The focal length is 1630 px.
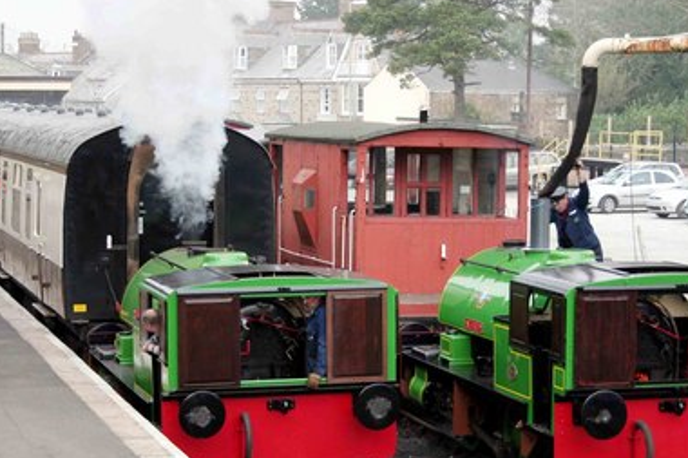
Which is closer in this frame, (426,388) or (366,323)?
(366,323)

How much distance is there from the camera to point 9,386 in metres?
13.5

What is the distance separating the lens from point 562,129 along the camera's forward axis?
245 feet

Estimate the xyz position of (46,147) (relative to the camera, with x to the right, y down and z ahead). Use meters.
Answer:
(-3.15, -0.86, 17.37)

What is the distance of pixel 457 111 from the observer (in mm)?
59873

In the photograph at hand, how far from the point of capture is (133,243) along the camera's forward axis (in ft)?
50.8

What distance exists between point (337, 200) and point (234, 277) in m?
5.60

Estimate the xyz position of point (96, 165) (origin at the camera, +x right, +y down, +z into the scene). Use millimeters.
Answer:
(-2349, -601, 15570)

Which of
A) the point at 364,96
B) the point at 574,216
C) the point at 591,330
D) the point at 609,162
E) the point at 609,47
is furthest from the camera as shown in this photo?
the point at 364,96

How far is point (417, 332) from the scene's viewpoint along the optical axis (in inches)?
665

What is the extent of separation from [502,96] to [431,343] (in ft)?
206

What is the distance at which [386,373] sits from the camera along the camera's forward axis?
1207 centimetres

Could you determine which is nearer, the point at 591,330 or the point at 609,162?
the point at 591,330

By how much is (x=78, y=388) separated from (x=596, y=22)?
6586cm

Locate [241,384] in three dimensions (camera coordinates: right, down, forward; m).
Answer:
(-0.74, 1.13, 11.81)

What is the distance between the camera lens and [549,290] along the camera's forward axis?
11920mm

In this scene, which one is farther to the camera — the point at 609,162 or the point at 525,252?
the point at 609,162

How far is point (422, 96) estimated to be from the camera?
237 ft

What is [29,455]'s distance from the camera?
35.3 feet

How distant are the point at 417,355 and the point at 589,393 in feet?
13.8

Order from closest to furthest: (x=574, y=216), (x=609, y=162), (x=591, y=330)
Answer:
1. (x=591, y=330)
2. (x=574, y=216)
3. (x=609, y=162)

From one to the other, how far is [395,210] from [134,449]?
266 inches

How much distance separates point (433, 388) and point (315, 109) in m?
64.6
